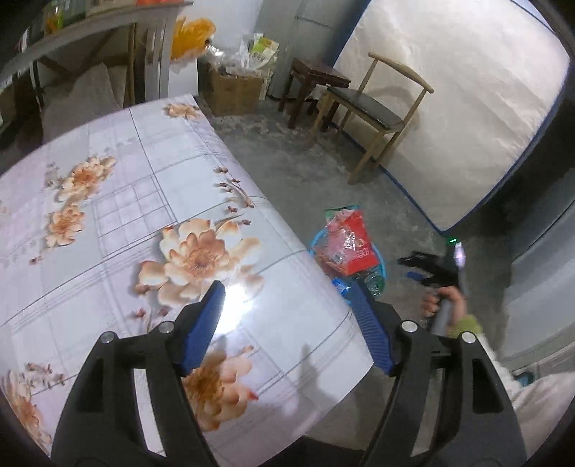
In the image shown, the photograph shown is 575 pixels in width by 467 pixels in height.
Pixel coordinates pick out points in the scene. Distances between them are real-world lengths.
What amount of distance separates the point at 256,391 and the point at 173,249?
6.55 inches

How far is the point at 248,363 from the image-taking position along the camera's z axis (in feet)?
0.565

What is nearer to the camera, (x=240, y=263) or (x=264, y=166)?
(x=240, y=263)

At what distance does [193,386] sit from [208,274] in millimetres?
113

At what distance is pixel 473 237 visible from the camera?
57.00 inches

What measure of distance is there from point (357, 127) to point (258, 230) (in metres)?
1.516

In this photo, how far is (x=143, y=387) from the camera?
0.409 ft

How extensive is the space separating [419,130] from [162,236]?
1.475 metres

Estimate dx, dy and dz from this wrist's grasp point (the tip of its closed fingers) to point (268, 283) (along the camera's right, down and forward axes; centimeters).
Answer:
(-2.1, 2.2, 9.3)

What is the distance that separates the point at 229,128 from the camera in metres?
1.207

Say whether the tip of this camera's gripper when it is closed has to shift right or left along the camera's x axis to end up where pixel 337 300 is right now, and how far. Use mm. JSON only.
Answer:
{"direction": "right", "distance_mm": 58}

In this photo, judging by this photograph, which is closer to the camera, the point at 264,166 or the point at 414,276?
the point at 414,276

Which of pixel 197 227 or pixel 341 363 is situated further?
pixel 197 227

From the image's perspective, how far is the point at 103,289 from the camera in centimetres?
16.1

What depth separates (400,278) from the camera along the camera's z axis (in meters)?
0.930

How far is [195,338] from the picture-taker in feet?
0.245

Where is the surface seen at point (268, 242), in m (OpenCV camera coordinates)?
(-0.024, 0.015, 0.254)

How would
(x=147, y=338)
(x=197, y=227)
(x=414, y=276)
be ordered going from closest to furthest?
(x=147, y=338) < (x=197, y=227) < (x=414, y=276)

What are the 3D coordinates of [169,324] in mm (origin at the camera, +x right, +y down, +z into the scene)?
(-48, 38, 74)

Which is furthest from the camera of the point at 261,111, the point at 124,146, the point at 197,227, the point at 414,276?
the point at 261,111

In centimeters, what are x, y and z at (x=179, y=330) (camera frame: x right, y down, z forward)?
(-4.3, 4.0, 7.3)

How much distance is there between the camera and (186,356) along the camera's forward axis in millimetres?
63

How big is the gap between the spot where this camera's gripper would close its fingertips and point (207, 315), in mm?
54

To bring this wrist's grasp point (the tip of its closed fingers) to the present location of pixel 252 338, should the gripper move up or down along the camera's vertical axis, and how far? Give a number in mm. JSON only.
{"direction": "down", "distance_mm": 68}

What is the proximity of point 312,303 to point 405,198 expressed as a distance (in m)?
1.373

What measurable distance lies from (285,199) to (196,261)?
807 millimetres

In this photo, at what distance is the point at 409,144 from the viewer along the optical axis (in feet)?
3.977
